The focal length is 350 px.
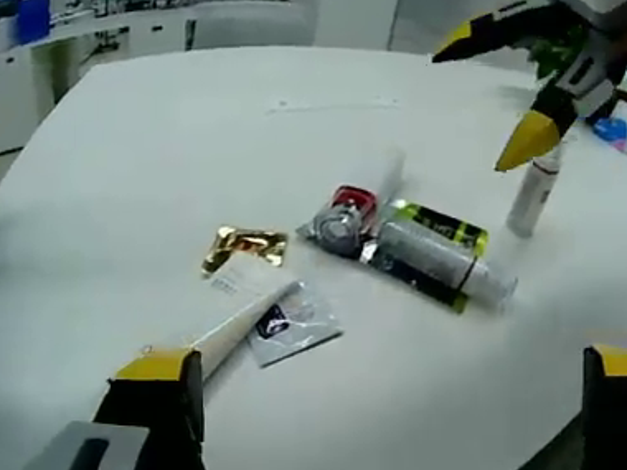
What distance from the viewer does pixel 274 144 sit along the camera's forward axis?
0.457 metres

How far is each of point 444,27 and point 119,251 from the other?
3.215 meters

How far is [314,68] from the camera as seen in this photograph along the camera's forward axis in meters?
0.806

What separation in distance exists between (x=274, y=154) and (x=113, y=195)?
209 mm

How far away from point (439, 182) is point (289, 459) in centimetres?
35.7

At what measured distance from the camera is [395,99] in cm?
66.2

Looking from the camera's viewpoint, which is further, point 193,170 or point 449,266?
point 193,170

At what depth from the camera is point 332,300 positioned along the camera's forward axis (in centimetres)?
26.3

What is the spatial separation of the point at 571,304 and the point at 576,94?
201 mm

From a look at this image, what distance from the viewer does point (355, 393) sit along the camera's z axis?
20.4 cm

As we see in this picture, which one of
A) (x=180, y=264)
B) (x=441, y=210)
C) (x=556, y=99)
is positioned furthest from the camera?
(x=441, y=210)

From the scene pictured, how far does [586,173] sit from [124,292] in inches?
27.87

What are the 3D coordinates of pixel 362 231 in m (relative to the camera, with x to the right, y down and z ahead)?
(0.041, -0.003, 0.295)

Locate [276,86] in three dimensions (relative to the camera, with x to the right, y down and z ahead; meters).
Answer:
(-0.084, -0.297, 0.664)

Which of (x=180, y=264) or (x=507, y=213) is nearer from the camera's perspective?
(x=180, y=264)

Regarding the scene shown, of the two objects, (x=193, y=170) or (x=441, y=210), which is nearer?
(x=441, y=210)

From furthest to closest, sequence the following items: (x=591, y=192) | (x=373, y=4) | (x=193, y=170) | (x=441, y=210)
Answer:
1. (x=373, y=4)
2. (x=591, y=192)
3. (x=193, y=170)
4. (x=441, y=210)

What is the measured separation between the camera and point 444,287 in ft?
0.885

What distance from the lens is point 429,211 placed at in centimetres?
34.7

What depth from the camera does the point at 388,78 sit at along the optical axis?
0.800 m

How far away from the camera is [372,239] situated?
0.303 meters

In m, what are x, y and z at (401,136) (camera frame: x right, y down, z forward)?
(0.135, -0.154, 0.515)

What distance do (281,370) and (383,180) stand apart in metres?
0.206
